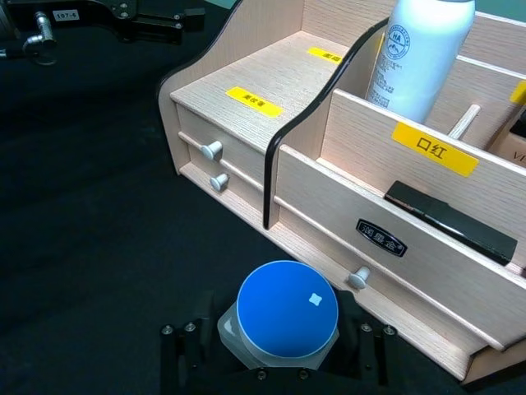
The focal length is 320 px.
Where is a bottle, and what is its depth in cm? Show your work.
Location: (426, 33)
Endpoints: (385, 35), (452, 64)
Size in pixels = √((452 − 385)² + (64 − 35)²) = 73 px
True size ≈ 4.2 cm
Depth = focal length × true size ÷ size in pixels = 320 × 4.2 ÷ 73 = 18.4 cm
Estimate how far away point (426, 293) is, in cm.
18.6
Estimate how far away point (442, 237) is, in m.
0.158
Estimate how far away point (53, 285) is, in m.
0.234
